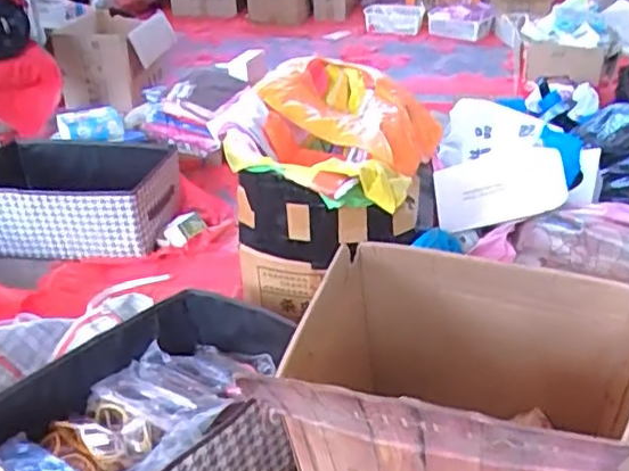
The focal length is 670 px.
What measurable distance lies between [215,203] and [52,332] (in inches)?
27.40

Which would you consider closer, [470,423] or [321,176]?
[470,423]

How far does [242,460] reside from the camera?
2.799 ft

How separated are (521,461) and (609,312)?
229 mm

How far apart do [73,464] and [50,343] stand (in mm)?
353

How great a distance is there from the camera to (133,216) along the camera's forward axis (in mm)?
1619

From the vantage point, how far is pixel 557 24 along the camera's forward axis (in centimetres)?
220.3

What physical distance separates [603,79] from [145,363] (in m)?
1.890

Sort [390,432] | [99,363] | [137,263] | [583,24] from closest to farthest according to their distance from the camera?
[390,432] < [99,363] < [137,263] < [583,24]

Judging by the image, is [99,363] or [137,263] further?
[137,263]

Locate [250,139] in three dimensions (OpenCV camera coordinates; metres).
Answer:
(-0.102, -0.152, 1.061)

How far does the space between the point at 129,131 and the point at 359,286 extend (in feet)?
4.554

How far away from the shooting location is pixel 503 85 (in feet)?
8.574

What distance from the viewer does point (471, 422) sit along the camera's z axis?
0.480 m

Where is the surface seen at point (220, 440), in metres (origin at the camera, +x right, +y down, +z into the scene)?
(-0.112, 0.247, 0.806)

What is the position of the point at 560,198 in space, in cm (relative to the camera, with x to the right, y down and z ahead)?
(43.2, -6.5, 116.1)

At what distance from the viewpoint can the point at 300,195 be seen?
1004 mm

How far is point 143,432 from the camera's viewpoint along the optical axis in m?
0.921

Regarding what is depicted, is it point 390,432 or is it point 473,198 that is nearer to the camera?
point 390,432

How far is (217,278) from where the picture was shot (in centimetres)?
157.7

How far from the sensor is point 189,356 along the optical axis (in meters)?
1.076

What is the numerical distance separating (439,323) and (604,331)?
19.2cm

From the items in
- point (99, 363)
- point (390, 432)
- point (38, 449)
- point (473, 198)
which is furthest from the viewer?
point (473, 198)
